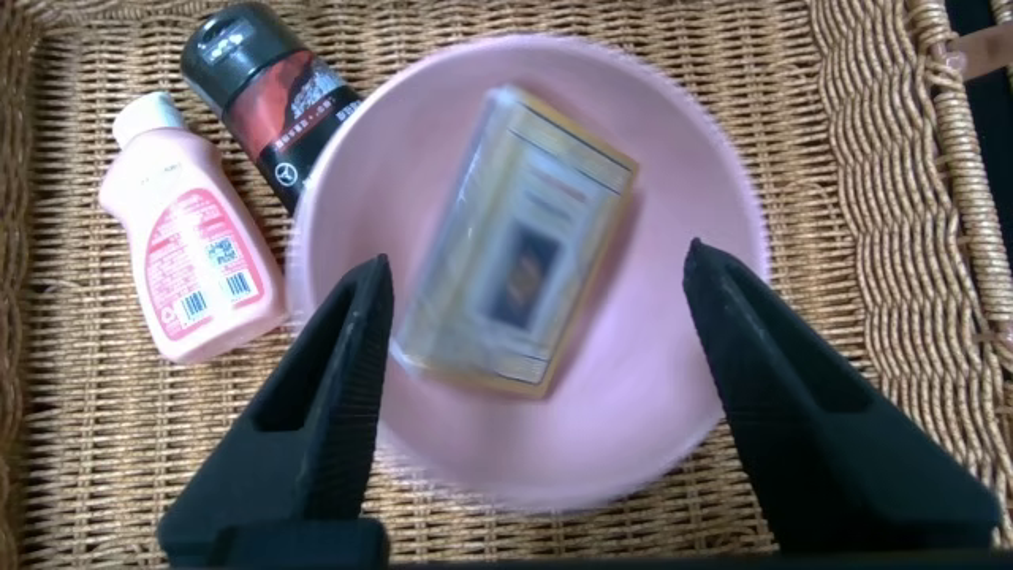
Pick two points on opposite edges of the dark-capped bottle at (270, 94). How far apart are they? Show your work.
Real size ≈ 4.6 cm
Edge pixels: (231, 134), (313, 52)
Apparent size = √((313 - 231)² + (134 - 52)²) = 116 px
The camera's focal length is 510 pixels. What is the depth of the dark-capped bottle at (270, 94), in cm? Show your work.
Depth = focal length × real size / apparent size = 510 × 4.6 / 116 = 20.2 cm
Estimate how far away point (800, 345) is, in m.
0.089
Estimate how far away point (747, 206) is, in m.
0.160
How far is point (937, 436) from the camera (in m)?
0.197
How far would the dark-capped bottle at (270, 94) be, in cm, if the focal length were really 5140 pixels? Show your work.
Depth = focal length × real size / apparent size = 5140 × 4.6 / 116 = 203.8 cm
